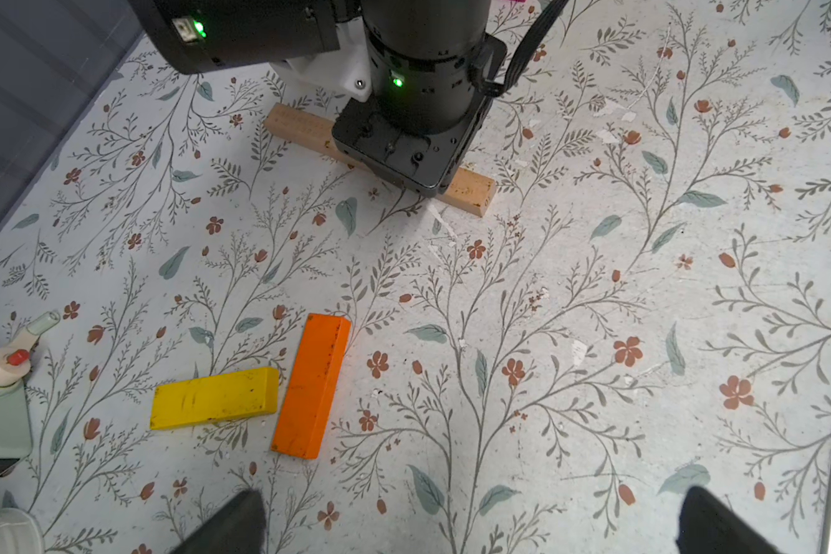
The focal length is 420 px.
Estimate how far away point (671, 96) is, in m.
0.324
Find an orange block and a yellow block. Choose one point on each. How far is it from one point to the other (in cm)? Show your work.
Orange block: at (300, 432), depth ≈ 27.4 cm
Yellow block: at (225, 396), depth ≈ 29.3 cm
Difference in the image plane ≈ 6.2 cm
Depth difference = 29.3 − 27.4 = 1.9 cm
Straight-line distance = √(difference in the image plane² + depth difference²) = √(6.2² + 1.9²) = 6.5 cm
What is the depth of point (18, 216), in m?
0.415
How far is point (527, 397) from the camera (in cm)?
26.8
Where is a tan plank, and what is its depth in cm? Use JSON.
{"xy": [303, 128], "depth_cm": 36.4}
